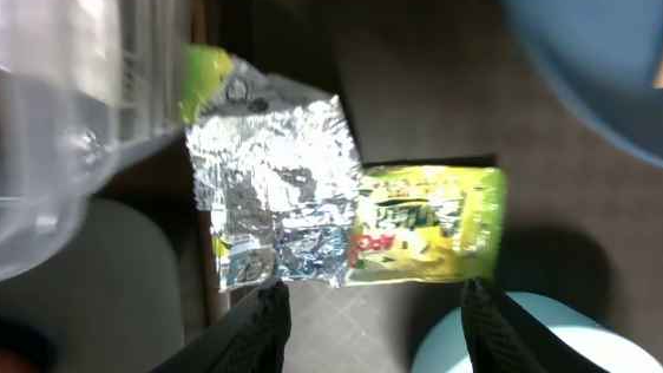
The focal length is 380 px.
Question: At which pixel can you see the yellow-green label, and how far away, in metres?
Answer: (428, 222), 0.173 m

